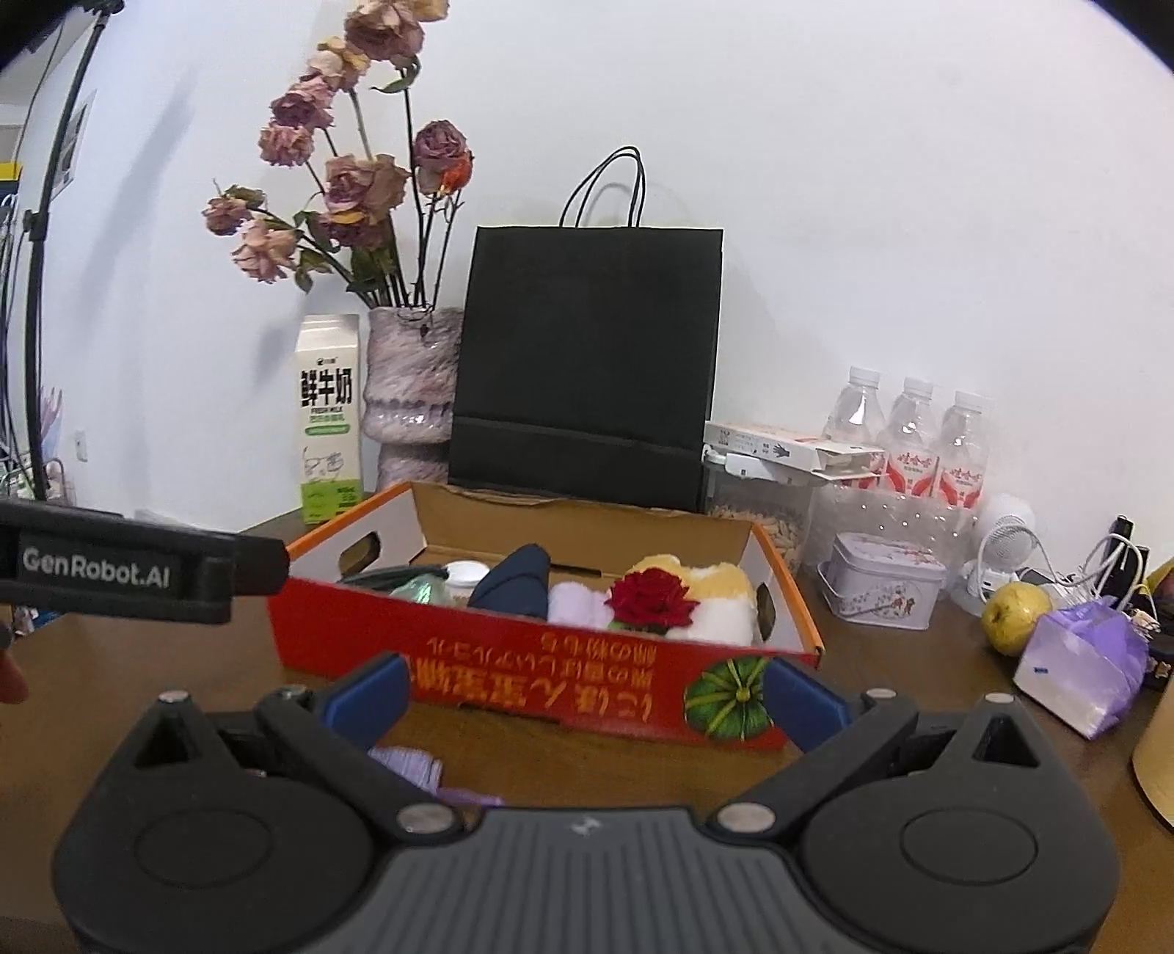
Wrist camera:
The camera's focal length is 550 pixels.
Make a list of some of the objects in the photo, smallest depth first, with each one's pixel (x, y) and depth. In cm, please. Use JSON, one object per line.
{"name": "red cardboard box", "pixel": [645, 687], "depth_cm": 27.4}
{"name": "red flower", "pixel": [654, 599], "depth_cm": 32.4}
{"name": "yellow pear", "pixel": [1010, 618], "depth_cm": 36.6}
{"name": "dried rose", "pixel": [358, 191], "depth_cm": 39.4}
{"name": "dried rose", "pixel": [279, 144], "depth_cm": 41.4}
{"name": "dried rose", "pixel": [264, 254], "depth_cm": 42.3}
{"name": "white tin box", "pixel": [866, 579], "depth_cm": 43.3}
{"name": "plastic water bottle", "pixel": [963, 448], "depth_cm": 46.0}
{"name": "dried rose", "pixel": [224, 215], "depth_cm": 46.4}
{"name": "clear plastic container", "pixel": [782, 509], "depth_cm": 47.9}
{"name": "black paper bag", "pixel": [587, 365], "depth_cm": 48.5}
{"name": "plastic water bottle", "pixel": [909, 437], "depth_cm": 48.6}
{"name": "plastic water bottle", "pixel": [857, 417], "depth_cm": 49.1}
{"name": "milk carton", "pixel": [328, 351], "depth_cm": 51.2}
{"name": "marbled flower vase", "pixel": [413, 354], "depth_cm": 51.8}

